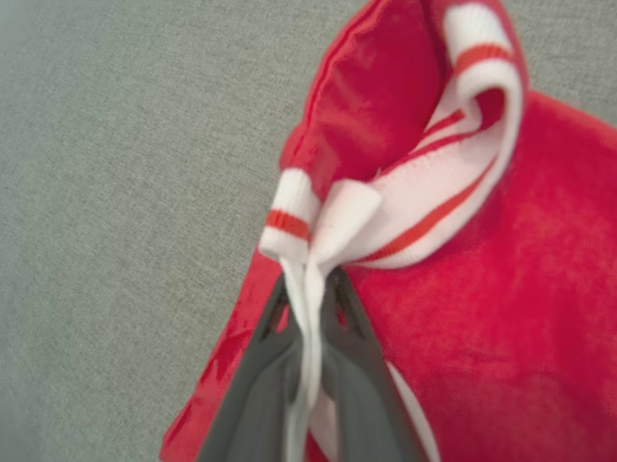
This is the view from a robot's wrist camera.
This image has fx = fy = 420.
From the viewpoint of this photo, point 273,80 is 195 millimeters away.
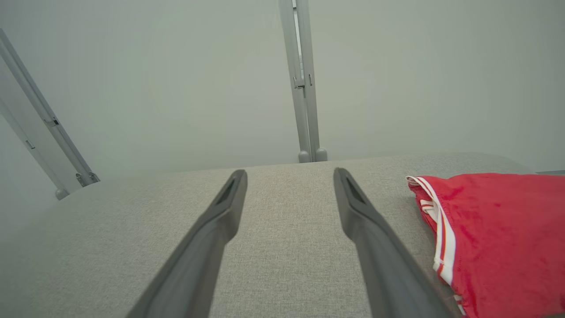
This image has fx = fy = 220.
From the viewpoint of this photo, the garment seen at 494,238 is 209 millimeters away.
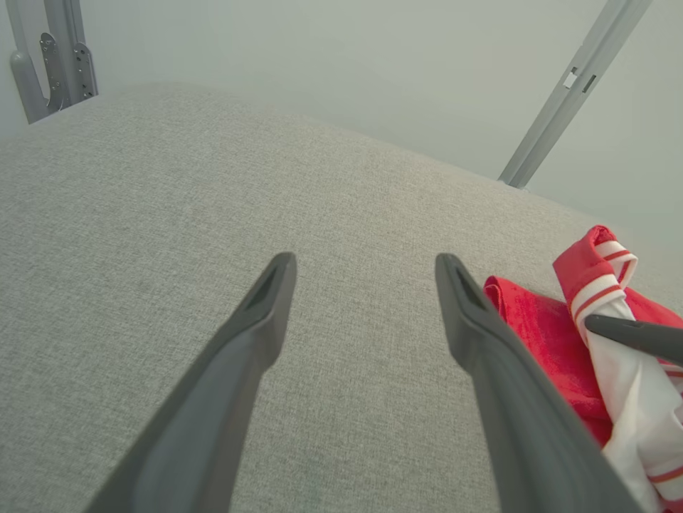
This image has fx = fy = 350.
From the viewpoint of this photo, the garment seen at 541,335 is 251 millimeters away.
